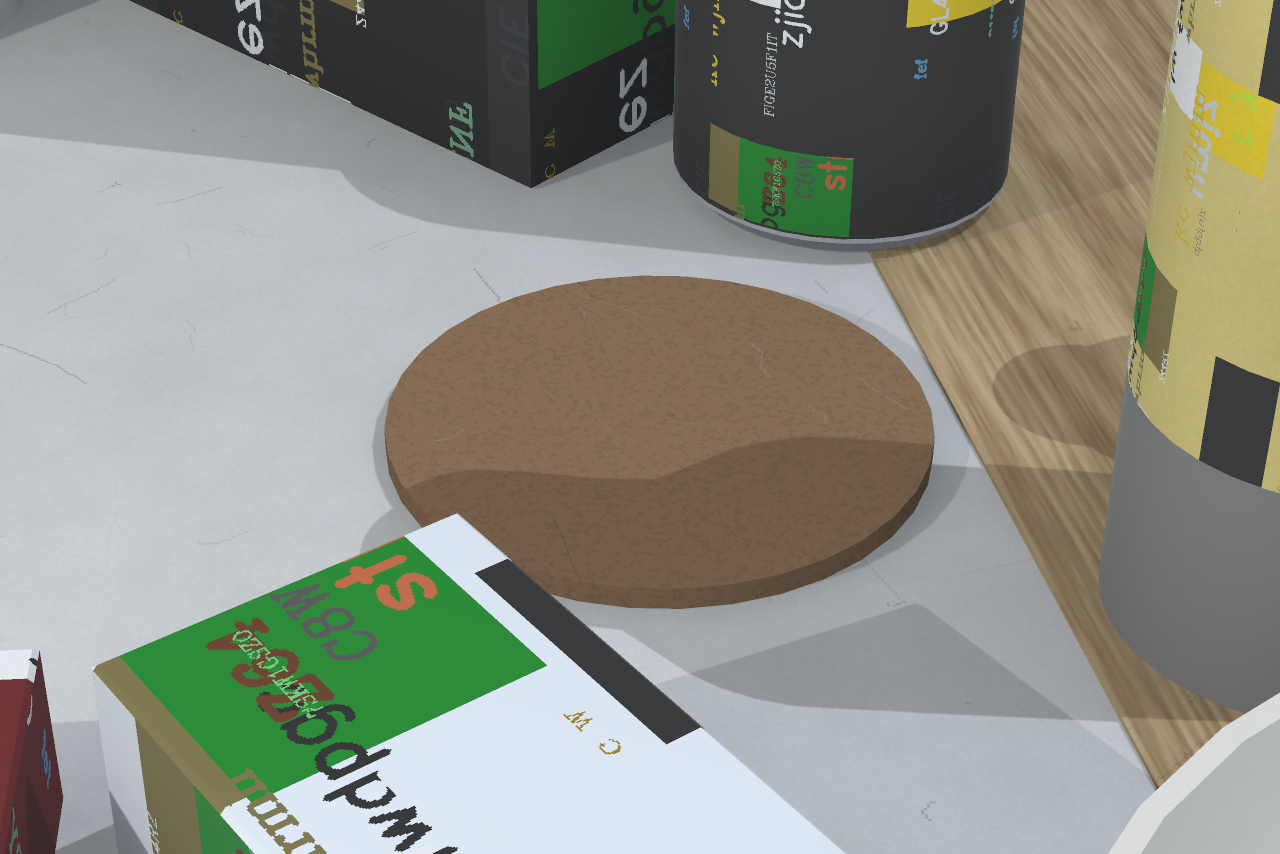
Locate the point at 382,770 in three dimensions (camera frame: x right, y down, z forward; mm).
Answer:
(-31, 41, 308)

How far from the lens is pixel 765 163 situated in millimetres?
479

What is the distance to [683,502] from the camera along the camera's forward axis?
1.371 ft

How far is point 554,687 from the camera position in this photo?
1.054ft

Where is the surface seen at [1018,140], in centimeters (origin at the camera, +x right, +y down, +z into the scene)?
(7.7, -5.8, 52.6)

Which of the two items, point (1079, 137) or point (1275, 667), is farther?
point (1079, 137)

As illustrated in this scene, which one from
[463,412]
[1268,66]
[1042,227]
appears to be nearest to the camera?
[1268,66]

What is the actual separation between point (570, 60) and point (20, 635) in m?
0.170

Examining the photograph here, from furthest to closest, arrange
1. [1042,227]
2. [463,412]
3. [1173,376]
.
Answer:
[1042,227] > [463,412] > [1173,376]

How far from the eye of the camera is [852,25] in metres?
0.458

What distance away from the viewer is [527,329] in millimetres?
460

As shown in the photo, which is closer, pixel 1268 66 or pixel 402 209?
pixel 1268 66

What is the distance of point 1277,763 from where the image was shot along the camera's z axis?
0.972ft

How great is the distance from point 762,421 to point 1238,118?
0.401 feet

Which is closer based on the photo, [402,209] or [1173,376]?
[1173,376]

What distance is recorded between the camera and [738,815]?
303 mm

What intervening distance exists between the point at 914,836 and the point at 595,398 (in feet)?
0.369

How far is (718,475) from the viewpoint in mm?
424

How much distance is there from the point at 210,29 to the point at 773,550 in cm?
21.8

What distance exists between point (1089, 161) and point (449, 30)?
131mm

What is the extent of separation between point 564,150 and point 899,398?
104mm

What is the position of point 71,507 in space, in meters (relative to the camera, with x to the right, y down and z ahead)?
(-0.093, 0.013, 0.422)

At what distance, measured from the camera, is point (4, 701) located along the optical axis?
33.9 cm
